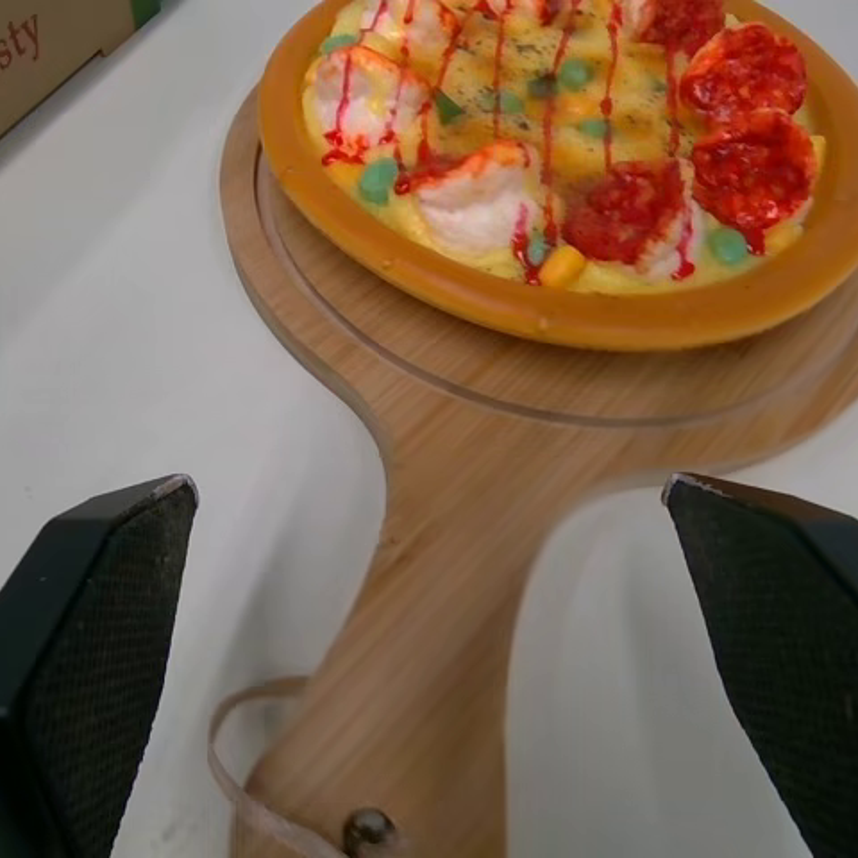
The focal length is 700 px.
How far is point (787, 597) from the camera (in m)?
0.073
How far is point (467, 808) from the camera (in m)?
0.115
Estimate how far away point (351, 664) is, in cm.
12.9
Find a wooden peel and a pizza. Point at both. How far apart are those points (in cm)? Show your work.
Wooden peel: at (499, 429), depth: about 15.7 cm
Pizza: at (615, 147), depth: about 17.2 cm
Offset in the image plane: about 7.7 cm
Depth offset = 17.2 - 15.7 = 1.5 cm
Total distance = sqrt(offset in the image plane^2 + depth offset^2) = sqrt(7.7^2 + 1.5^2) = 7.8 cm
